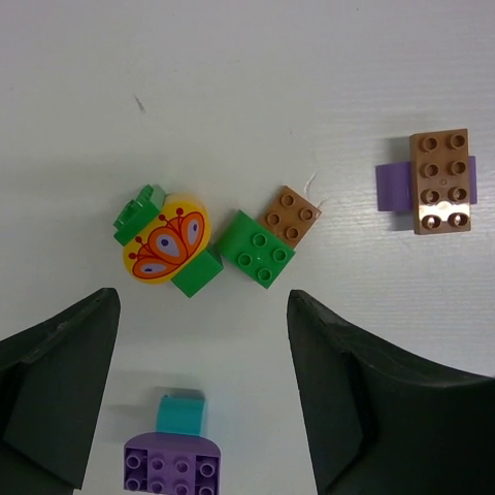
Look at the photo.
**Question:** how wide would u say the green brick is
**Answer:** 3.1 centimeters

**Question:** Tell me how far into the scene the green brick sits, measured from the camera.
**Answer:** 26.4 centimeters

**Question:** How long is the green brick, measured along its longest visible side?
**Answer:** 4.6 centimeters

